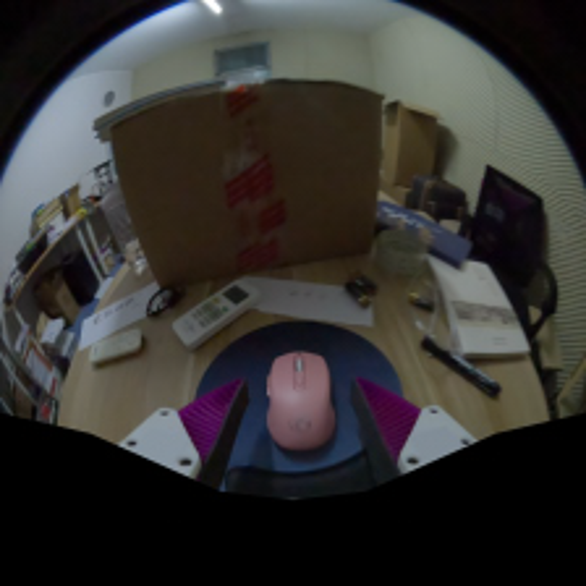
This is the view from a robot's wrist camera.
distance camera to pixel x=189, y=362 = 0.262 m
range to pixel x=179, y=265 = 0.350 m
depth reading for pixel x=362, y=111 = 0.246 m
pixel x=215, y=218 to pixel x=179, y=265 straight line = 0.107 m
